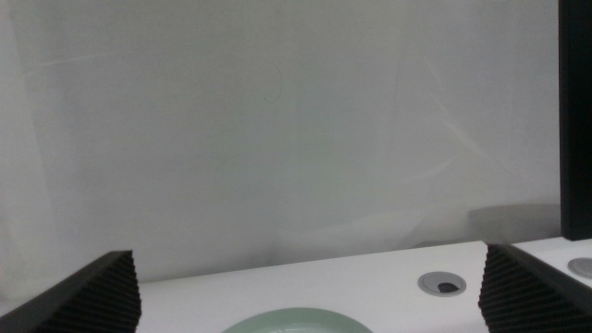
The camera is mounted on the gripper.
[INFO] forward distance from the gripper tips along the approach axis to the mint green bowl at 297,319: 26.9 cm
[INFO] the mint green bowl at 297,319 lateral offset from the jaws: 0.4 cm left
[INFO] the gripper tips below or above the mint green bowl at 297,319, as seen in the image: above
